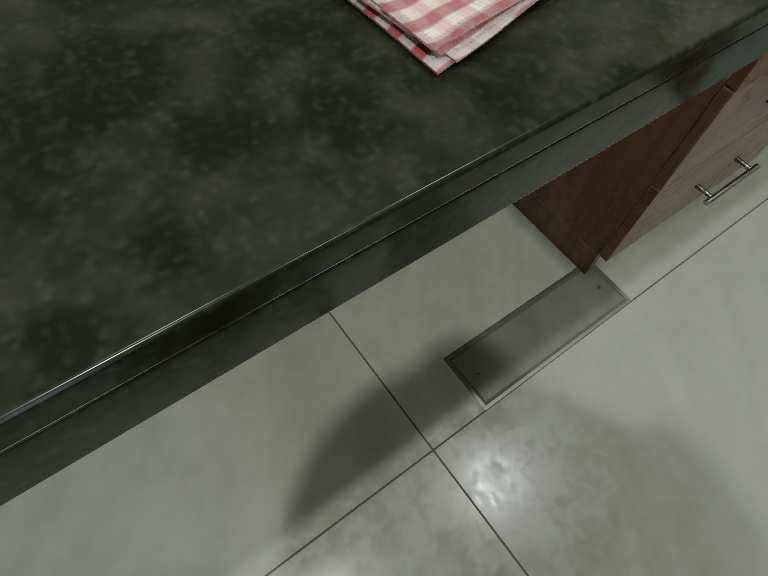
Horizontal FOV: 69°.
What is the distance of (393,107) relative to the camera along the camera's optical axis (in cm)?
25.9

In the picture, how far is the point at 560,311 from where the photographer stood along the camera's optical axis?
3.629 feet

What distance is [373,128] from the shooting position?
25.1cm

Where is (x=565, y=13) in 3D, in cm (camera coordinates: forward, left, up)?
(30.6, -9.9, 15.0)

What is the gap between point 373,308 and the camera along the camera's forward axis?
1.079 metres

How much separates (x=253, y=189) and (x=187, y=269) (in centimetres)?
4.4

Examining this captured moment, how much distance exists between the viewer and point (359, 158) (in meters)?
0.242

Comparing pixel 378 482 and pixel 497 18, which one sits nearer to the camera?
pixel 497 18

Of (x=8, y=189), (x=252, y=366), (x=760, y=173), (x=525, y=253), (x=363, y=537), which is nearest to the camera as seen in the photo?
(x=8, y=189)

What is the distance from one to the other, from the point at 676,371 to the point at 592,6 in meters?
0.921

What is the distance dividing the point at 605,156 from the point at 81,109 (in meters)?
0.891

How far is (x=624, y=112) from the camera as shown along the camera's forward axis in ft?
1.024

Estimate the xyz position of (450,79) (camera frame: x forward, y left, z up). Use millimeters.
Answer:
(272, -32, 101)

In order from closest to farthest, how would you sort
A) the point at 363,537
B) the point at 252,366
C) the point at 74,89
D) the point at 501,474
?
1. the point at 74,89
2. the point at 363,537
3. the point at 501,474
4. the point at 252,366

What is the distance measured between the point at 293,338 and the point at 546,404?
47.5cm

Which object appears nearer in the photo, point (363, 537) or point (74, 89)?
point (74, 89)

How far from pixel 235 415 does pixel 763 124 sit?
1080 mm

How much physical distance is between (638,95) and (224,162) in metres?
0.226

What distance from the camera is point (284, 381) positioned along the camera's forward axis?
993mm

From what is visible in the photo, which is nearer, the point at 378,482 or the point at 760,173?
the point at 378,482

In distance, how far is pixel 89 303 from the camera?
198 millimetres

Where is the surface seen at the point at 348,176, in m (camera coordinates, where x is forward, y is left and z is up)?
(0.236, 0.015, 0.047)

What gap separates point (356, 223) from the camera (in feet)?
0.736
